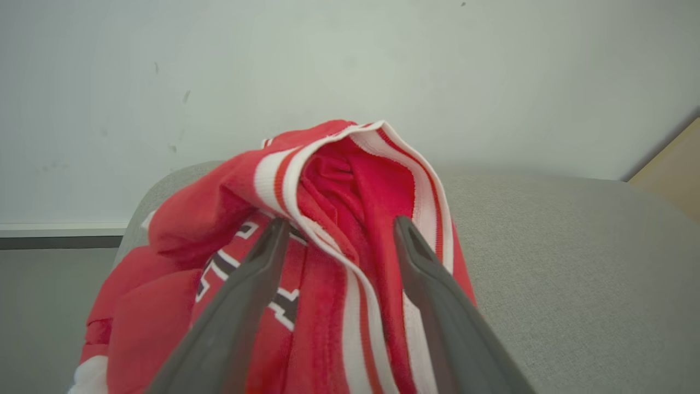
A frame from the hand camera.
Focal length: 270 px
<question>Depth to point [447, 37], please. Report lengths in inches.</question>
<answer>It's roughly 14.1in from the lens.</answer>
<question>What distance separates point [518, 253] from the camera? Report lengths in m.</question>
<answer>Depth: 0.250m.</answer>
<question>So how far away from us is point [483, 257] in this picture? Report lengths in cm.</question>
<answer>Point [483, 257] sits about 23.6cm away.</answer>
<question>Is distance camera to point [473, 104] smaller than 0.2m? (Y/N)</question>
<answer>N.</answer>
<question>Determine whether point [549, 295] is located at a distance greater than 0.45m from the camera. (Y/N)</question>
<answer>N.</answer>
